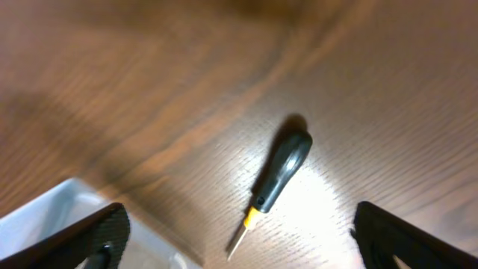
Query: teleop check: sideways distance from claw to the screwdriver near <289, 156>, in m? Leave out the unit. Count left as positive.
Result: -0.038
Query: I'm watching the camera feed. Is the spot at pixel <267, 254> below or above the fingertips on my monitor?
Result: below
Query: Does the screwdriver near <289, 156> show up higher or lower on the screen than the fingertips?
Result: higher
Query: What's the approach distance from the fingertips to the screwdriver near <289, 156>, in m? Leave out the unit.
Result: 0.082
